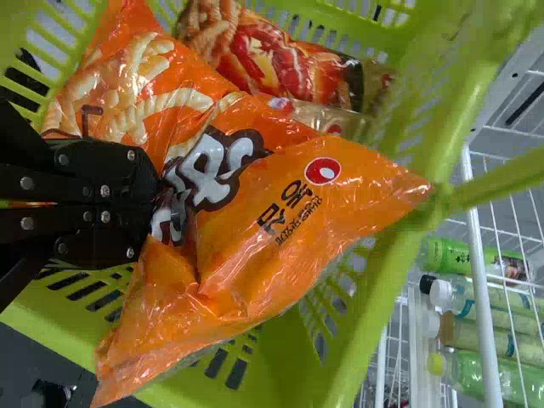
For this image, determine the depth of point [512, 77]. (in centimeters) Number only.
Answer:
33.5
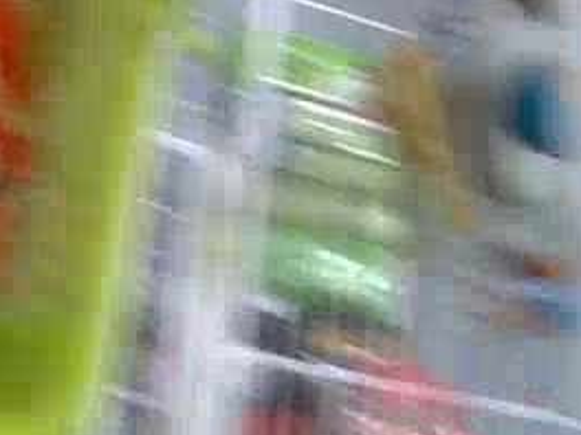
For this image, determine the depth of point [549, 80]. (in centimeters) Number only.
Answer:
44.1
